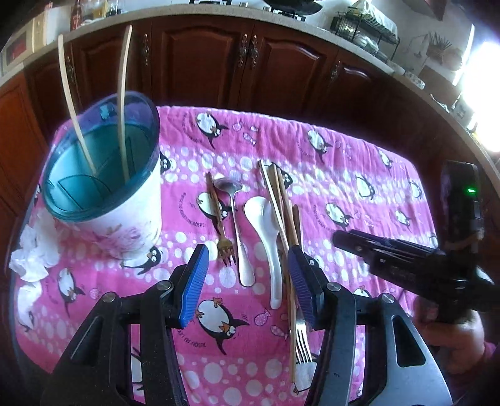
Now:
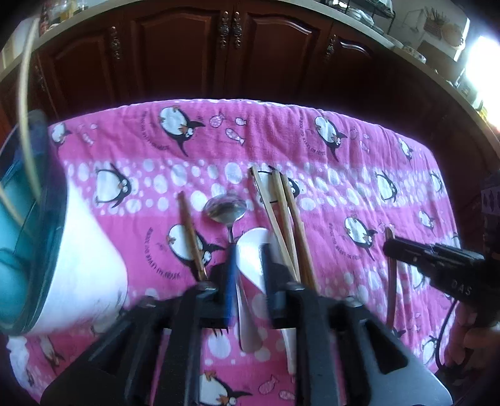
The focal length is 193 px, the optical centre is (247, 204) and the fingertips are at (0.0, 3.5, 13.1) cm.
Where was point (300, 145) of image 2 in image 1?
[295, 149]
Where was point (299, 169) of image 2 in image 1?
[293, 166]
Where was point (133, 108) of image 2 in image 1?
[176, 109]
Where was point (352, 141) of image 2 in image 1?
[337, 149]
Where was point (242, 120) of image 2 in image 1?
[255, 128]
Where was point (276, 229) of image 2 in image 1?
[274, 203]
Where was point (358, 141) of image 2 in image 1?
[341, 150]
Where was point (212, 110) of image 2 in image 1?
[235, 118]
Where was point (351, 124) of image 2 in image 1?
[336, 137]
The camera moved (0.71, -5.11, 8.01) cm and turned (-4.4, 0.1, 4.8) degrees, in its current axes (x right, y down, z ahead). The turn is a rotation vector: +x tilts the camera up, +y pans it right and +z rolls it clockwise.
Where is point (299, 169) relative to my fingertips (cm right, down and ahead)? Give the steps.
Match in image 1: (293, 166)
Lens distortion: small
Corrected for the turn = (293, 166) rotated by (4.4, -0.1, -4.8) degrees = (289, 147)
Shift in y = 147 - 169 = -22 px
Pixels from centre = 147 - 204 = -57 px
Depth = (focal length * move down - pixels from centre * move ahead) / shift = (193 * (-5.11) - (-57) * 8.01) / (-22) = (-986.23 - (-456.57)) / (-22) = -529.66 / (-22) = 24.1 cm
Right of the camera ~ 6.7 cm
Down from the camera ~ -4.5 cm
From the fingertips = (right, down, depth) - fingertips = (6.7, -4.5, 24.1) - (0.0, 3.5, 13.1) = (6.7, -8.0, 11.0) cm
Would closing now pinch that exact spot? no
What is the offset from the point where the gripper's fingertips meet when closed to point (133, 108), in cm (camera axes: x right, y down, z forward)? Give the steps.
Match in image 1: (176, 109)
Lens distortion: too large to triangulate
Estimated depth ~ 18.8 cm
Right of the camera ~ -14.1 cm
Down from the camera ~ -12.0 cm
From the fingertips = (right, down, depth) - fingertips = (-14.1, -12.0, 18.8) - (0.0, 3.5, 13.1) = (-14.1, -15.5, 5.7) cm
Would closing now pinch that exact spot? no
